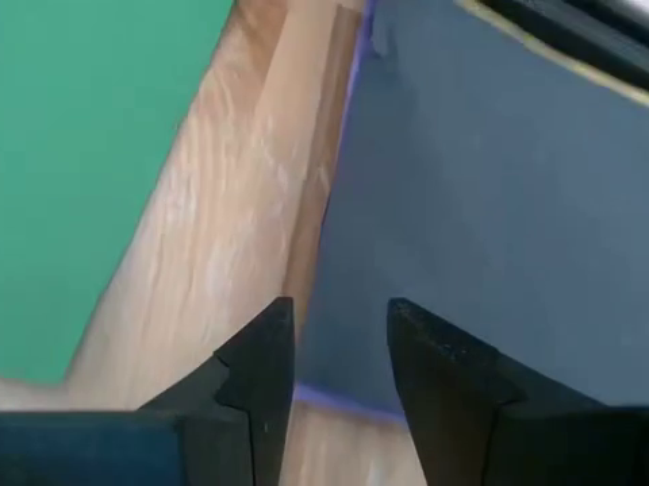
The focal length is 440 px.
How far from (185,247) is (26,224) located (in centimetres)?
4.6

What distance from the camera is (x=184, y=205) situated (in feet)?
0.487

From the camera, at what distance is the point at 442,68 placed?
0.222 metres

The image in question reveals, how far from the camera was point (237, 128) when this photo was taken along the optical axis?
170 millimetres

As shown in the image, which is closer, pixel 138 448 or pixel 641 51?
pixel 138 448

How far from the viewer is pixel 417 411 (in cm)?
8.8

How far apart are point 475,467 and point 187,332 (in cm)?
9.2

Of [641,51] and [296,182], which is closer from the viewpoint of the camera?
[296,182]

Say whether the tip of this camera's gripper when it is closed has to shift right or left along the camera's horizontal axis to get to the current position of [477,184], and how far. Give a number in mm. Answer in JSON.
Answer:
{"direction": "right", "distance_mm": 62}

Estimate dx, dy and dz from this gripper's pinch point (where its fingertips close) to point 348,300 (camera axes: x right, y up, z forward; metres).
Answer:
(0.002, 0.000, 0.043)

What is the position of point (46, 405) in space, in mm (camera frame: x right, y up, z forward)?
(-73, -43, 111)

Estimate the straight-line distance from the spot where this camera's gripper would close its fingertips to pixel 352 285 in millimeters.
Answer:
46

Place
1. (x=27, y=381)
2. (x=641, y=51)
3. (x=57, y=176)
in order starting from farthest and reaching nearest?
(x=641, y=51) > (x=57, y=176) > (x=27, y=381)

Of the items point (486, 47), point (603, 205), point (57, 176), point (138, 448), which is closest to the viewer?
point (138, 448)

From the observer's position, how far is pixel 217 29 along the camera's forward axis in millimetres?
186

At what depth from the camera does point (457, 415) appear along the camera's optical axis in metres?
0.072

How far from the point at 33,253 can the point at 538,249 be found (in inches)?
7.51

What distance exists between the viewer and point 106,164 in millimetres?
142

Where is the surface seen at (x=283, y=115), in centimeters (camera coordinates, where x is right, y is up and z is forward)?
(-1.7, 5.3, 18.1)

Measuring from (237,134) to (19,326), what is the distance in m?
0.097

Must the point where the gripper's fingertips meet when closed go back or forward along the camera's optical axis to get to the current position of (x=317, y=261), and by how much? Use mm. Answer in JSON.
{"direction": "forward", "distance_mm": 49}

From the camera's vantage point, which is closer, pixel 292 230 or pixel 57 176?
pixel 57 176

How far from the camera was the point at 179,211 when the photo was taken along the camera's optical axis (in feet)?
0.482

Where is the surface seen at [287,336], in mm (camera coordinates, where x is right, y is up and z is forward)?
(-8, -19, 88)

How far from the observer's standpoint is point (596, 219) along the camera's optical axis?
0.711 feet

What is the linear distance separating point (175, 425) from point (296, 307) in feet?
0.377

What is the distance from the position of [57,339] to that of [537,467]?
11.7cm
